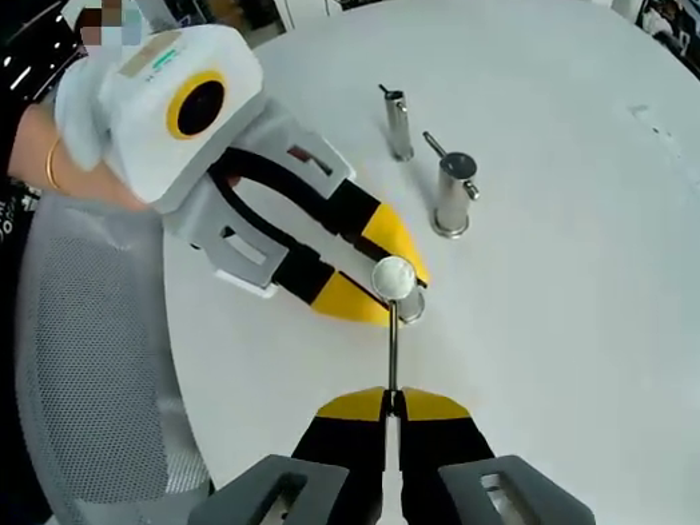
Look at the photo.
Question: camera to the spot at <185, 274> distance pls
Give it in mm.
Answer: 237

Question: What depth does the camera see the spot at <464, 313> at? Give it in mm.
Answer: 167

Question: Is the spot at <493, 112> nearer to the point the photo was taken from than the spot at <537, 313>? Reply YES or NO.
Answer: NO.

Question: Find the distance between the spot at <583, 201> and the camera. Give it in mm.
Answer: 166

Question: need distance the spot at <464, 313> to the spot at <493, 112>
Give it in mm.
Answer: 191

